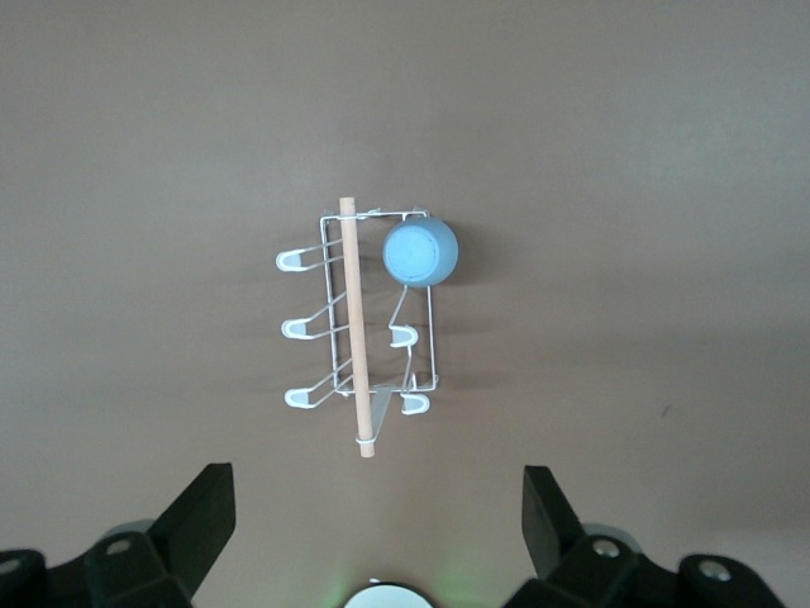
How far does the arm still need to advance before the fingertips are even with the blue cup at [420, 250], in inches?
11.7 in or so.

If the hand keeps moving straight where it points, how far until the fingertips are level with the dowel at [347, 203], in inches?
About 11.3 in, forward only.

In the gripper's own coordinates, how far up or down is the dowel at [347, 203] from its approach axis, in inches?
For the arm to point straight at the dowel at [347, 203], its up/down shift in the tool frame is 5.2 in up.

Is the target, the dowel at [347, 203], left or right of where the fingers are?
Easy: left.

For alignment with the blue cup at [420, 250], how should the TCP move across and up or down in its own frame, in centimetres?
Move the gripper 2.1 cm right and 9.1 cm up.

